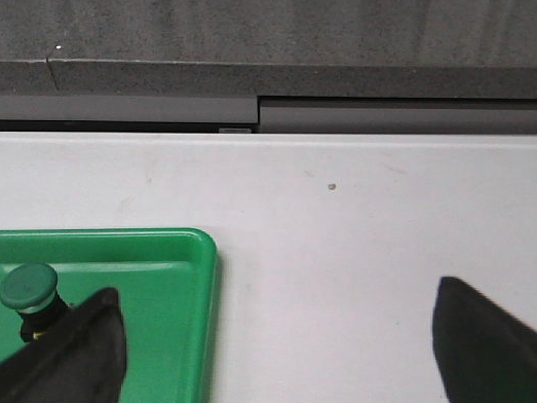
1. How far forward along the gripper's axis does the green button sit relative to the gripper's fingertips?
Depth-wise, along the approach, the green button lies in front of the fingers by 20.3 cm.
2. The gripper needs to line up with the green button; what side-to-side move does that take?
Compared with the fingertips, the green button sits off to the side by 17.4 cm left.
